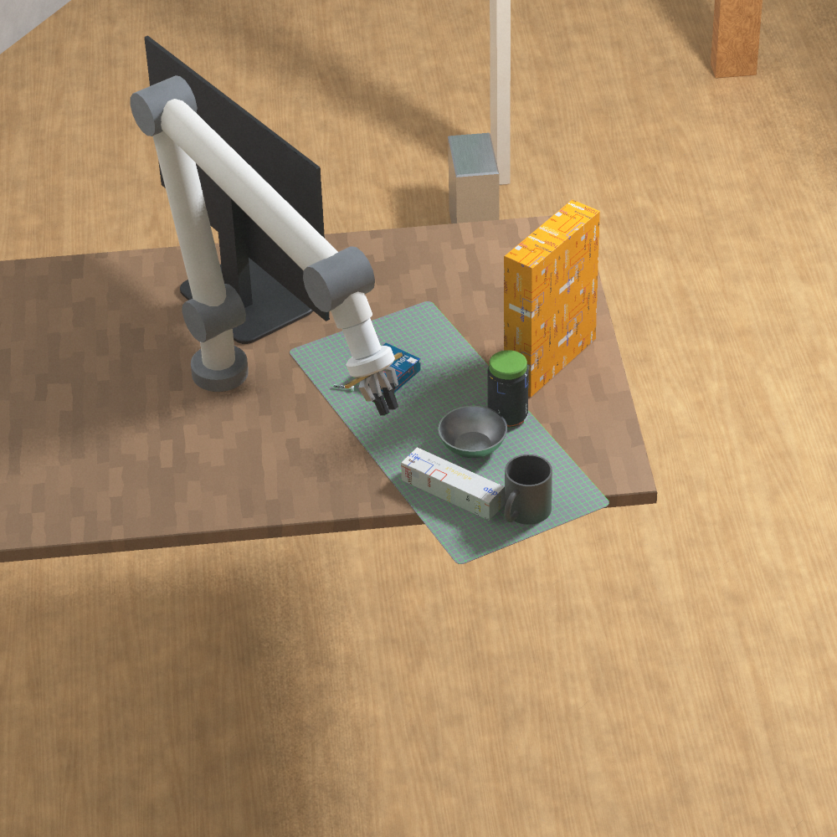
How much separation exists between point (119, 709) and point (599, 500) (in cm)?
125.5

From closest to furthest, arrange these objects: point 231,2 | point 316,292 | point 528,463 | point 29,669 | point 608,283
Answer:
point 316,292
point 528,463
point 29,669
point 608,283
point 231,2

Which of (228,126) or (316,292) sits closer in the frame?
(316,292)

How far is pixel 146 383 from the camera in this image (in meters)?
4.204

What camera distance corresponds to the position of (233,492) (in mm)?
3989

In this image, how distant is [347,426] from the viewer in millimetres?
4106

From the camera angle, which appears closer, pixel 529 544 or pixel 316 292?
pixel 316 292

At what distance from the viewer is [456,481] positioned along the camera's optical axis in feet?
12.909

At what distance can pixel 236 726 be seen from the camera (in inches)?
184.39

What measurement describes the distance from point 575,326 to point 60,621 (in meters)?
1.369

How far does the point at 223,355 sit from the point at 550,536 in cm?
115.5

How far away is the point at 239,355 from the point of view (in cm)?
420.2

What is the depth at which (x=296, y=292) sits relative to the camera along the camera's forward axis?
4.186 meters

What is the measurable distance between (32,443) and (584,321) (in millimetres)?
980

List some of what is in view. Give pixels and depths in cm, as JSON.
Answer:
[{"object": "box", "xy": [453, 483], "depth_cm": 393.2}, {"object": "jar", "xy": [508, 386], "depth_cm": 402.5}]

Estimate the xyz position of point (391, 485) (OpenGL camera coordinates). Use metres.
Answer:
(-0.045, -0.111, -3.994)

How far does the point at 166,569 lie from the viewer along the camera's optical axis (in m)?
5.014

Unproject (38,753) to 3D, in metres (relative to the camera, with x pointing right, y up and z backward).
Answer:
(-0.737, -0.649, -4.642)
